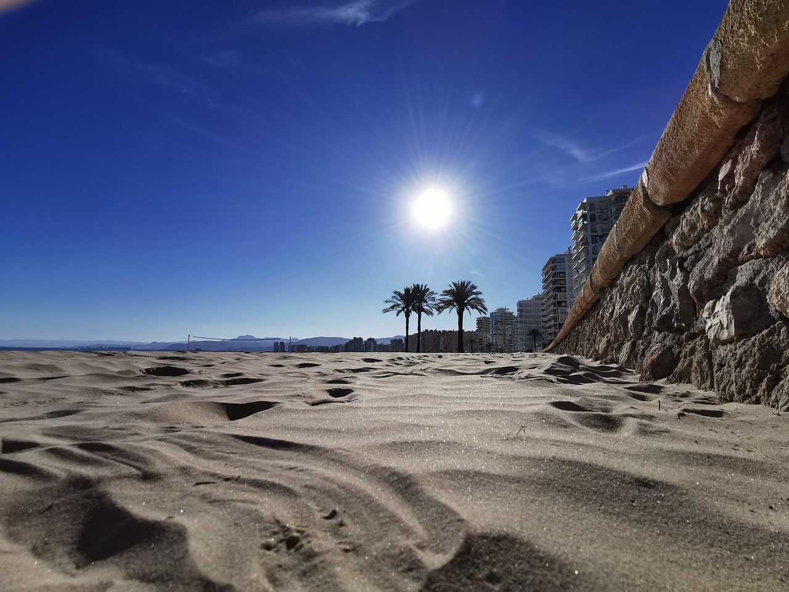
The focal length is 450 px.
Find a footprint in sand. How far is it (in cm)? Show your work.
Pixel: (592, 416)
Edges: (549, 402), (622, 426)
Apparent size = √((622 - 549)² + (426 - 402)²) = 77 px
Real size ≈ 21.8 cm
Depth = focal length × real size / apparent size = 450 × 21.8 / 77 = 127.4 cm
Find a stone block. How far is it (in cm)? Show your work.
Pixel: (693, 140)
Edges: (656, 202), (723, 98)
Apparent size = √((723 - 656)² + (202 - 98)²) = 124 px
Real size ≈ 45.9 cm
Depth = focal length × real size / apparent size = 450 × 45.9 / 124 = 166.6 cm
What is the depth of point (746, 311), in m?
1.36
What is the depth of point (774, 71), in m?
1.31
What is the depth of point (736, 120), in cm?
147.2
